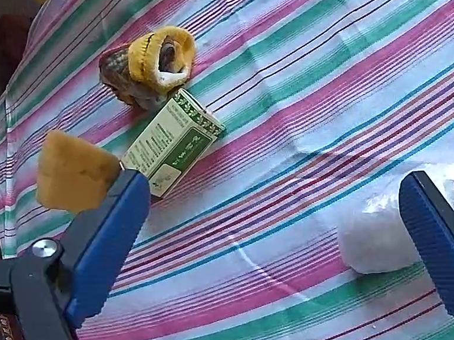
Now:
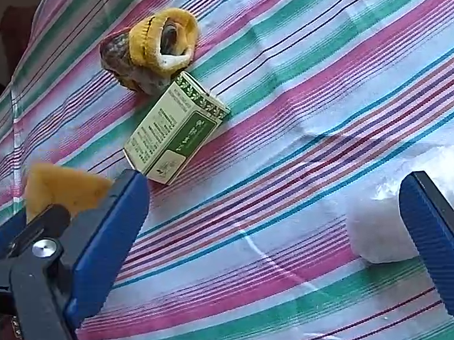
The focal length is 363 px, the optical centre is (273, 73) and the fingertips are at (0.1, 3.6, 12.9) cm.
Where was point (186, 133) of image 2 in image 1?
[182, 148]
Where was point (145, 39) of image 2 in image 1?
[143, 55]
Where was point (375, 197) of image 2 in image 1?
[366, 211]
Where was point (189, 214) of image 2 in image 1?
[183, 226]
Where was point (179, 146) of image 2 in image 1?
[175, 161]
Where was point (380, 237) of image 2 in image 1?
[370, 249]
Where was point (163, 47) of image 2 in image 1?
[161, 64]
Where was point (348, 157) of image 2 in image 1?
[339, 174]
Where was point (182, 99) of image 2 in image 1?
[180, 115]
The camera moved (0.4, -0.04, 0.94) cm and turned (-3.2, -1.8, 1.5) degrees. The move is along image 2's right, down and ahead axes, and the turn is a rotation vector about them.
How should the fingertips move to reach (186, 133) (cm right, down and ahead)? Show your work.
In image 1: (182, 148)
Lens distortion: too large to triangulate
Depth ≈ 22.4 cm
Right of the camera ≈ -5.6 cm
Down from the camera ≈ 3.8 cm
From the fingertips = (right, down, depth) − fingertips = (-5.6, 3.8, 22.4) − (0.1, 3.6, 12.9) = (-5.7, 0.2, 9.5) cm
Between the fingers? no
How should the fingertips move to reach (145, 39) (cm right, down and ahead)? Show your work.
In image 1: (143, 55)
Lens distortion: small
Corrected for the turn = (143, 55) rotated by (3.2, 1.8, -1.5) degrees = (155, 38)
Parallax in x = 155 − 145 = 10 px
Pixels from centre = 155 − 273 = -118 px
Depth = (focal length × move right − pixels from centre × move ahead) / parallax = (363 × 0.4 − (-118) × 0.94) / 10 = (145.2 − (-110.92)) / 10 = 256.12 / 10 = 25.6 cm
Right of the camera ≈ -9.5 cm
Down from the camera ≈ -2.5 cm
From the fingertips = (right, down, depth) − fingertips = (-9.5, -2.5, 25.6) − (0.1, 3.6, 12.9) = (-9.6, -6.1, 12.7) cm
Between the fingers? no
